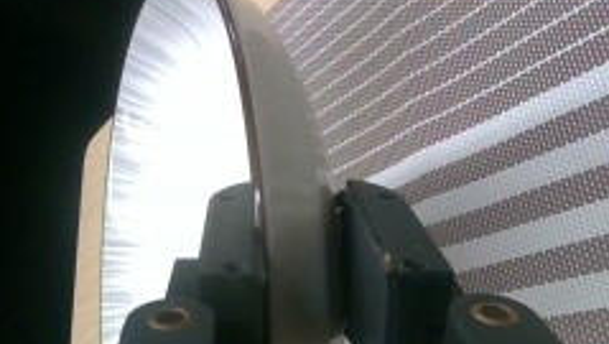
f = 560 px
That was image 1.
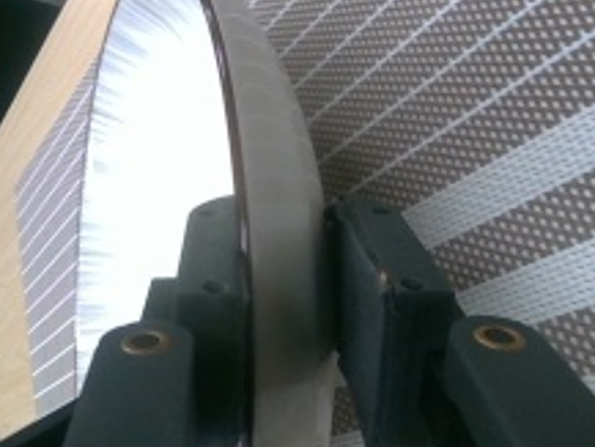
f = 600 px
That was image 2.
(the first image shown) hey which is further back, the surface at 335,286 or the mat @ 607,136 mat @ 607,136
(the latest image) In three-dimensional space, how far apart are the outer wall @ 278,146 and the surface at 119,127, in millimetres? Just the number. 137
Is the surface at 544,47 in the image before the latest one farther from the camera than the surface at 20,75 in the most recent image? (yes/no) no
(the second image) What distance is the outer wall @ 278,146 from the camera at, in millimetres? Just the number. 93
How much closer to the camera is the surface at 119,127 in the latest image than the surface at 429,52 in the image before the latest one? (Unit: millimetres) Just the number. 51
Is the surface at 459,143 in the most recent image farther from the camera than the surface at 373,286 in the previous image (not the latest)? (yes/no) yes
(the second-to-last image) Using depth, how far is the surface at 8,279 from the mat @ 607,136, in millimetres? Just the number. 1293
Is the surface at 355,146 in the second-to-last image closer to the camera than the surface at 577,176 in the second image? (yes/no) no
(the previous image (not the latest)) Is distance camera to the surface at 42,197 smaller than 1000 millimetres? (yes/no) no
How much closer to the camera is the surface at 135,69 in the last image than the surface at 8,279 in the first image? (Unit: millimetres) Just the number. 998
